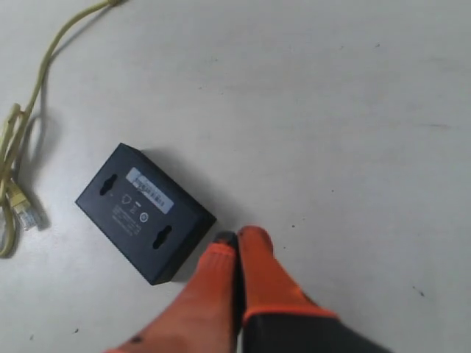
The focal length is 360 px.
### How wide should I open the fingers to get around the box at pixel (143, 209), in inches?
2.2 in

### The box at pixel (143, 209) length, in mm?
86 mm

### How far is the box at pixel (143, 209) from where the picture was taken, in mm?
236 mm

